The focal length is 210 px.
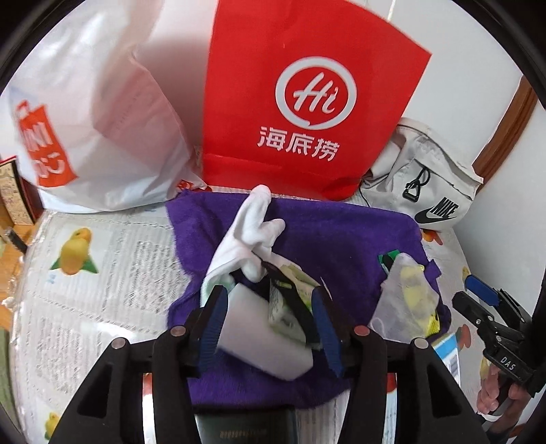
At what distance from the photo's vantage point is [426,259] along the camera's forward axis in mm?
260

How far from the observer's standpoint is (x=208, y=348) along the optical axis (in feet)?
0.249

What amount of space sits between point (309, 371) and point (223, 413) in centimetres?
8.8

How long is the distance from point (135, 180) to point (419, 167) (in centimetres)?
39.7

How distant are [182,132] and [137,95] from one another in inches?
3.56

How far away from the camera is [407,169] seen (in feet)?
0.893

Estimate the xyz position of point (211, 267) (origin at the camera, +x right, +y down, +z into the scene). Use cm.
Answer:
(-4.4, 2.3, 15.3)

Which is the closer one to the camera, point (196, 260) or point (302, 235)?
point (196, 260)

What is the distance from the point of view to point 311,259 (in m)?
0.248

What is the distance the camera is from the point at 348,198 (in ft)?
1.127

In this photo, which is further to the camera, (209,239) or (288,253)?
(288,253)

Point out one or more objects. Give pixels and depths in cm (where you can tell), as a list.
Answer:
- white mesh bag (403,301)
- white plastic bag (89,123)
- grey Nike bag (427,181): 26.8 cm
- red paper bag (307,102): 18.3 cm
- black strap clip (293,301): 14.8 cm
- purple towel (341,239): 27.7 cm

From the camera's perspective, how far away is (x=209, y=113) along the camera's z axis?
19.2cm

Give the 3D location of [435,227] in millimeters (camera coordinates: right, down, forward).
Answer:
(359, -20, 348)

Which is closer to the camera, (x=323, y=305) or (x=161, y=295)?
(x=323, y=305)

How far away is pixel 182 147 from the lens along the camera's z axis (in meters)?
0.227

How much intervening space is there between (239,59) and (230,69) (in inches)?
0.54

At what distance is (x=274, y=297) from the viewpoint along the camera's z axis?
154 mm
